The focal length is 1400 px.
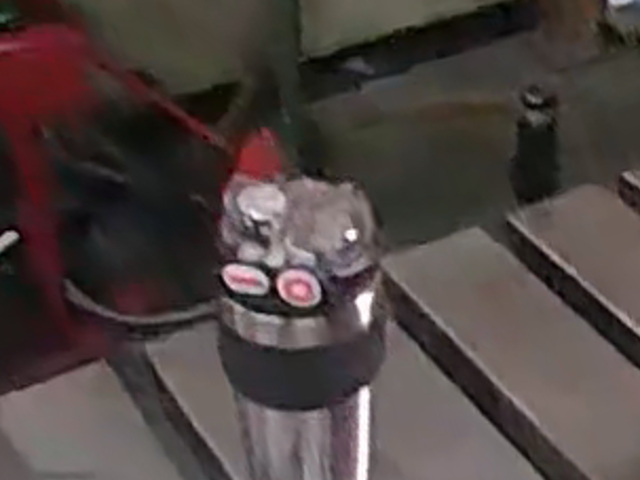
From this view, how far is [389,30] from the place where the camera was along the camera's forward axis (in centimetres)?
201.3

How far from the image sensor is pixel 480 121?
6.950 feet

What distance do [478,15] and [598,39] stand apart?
0.615ft

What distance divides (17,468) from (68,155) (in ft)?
4.399

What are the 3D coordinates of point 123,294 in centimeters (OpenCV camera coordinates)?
(-30.5, 8.6, 219.7)

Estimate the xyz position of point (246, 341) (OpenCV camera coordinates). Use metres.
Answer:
(-0.036, 0.049, 0.680)

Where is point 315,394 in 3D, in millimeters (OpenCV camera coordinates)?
(-2, 75, 684)

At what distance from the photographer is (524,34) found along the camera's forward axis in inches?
79.29

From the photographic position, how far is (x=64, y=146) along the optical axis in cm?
205.3

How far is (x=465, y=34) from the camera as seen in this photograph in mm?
1999

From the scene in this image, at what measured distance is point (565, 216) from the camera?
2.933 ft

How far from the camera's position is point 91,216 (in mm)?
2109

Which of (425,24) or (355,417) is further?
(425,24)

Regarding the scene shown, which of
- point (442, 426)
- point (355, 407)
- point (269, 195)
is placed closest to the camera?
point (269, 195)

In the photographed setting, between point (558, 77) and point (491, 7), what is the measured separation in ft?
0.555

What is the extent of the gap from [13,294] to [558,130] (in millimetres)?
846

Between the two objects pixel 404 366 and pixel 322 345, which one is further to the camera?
pixel 404 366

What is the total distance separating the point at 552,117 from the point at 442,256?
1262 mm

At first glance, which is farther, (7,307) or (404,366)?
(7,307)

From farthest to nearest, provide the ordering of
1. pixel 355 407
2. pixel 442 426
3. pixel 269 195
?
pixel 442 426, pixel 355 407, pixel 269 195

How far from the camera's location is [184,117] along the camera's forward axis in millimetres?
2022

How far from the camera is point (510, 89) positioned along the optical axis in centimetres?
206.9

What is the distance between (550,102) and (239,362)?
4.859ft
